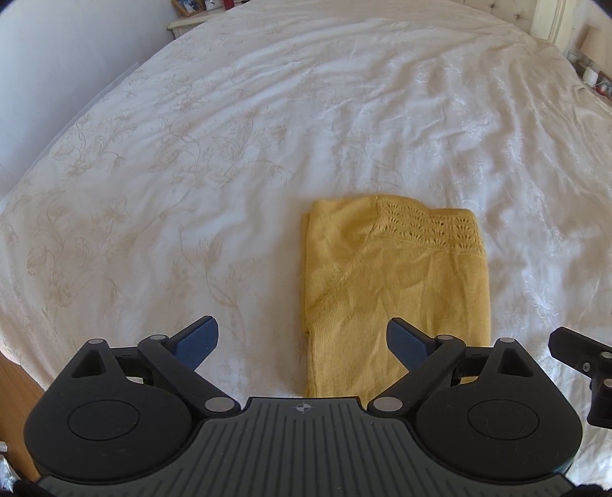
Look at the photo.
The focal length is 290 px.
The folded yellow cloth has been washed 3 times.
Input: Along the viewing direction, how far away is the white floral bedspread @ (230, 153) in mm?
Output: 393 millimetres.
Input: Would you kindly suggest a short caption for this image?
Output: A gripper reaches toward folded fabric on a neatly covered bed.
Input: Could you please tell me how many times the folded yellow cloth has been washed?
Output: The folded yellow cloth has been washed 3 times.
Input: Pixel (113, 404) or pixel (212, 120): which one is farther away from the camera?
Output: Pixel (212, 120).
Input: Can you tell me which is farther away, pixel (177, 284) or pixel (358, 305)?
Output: Pixel (177, 284).
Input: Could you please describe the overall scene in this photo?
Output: A robotic gripper with black jaws and dark blue pads is seen above a bed covered in a pale, floral-patterned spread. A folded yellow cloth item lies on the bed in front of it. A tufted headboard and a lamp are partly visible at the top right, and a bit of brown floor shows at the lower left.
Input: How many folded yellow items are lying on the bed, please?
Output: Just one.
